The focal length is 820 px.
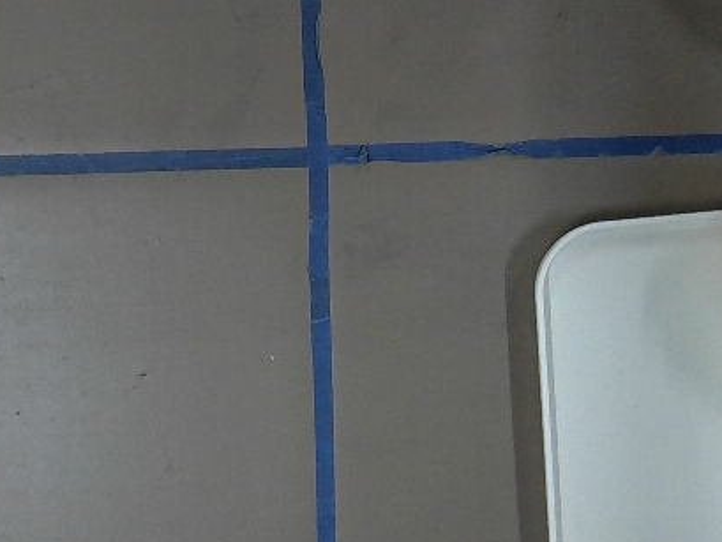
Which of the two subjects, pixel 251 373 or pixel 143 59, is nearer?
pixel 143 59

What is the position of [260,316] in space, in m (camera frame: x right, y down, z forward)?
(-0.052, 0.024, 0.424)

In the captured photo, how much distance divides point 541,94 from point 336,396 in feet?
0.62

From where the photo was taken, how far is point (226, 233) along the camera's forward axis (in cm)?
41.7

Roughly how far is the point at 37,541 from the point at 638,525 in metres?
0.33

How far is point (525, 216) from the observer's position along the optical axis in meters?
0.43

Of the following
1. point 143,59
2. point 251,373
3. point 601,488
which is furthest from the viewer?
point 601,488

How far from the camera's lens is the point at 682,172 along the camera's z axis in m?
0.44

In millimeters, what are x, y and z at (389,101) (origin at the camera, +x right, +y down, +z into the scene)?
(14, -86, 418)

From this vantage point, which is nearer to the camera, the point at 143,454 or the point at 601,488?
the point at 143,454

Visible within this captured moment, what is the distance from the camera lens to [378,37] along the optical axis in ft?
1.35

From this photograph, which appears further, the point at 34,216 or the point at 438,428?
the point at 438,428

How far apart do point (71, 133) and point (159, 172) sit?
0.05 meters

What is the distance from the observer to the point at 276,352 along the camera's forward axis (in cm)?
42.8

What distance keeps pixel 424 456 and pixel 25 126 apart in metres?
0.27

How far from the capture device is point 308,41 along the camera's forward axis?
16.12 inches

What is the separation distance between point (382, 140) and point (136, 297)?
0.489ft

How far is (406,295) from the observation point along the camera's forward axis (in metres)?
0.43

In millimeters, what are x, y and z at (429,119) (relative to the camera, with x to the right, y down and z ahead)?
(35, -77, 421)

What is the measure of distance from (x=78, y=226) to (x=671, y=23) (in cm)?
31.9

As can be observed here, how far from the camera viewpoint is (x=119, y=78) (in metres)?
0.40

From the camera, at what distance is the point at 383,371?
0.43 m

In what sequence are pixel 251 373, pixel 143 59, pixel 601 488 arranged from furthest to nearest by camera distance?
1. pixel 601 488
2. pixel 251 373
3. pixel 143 59
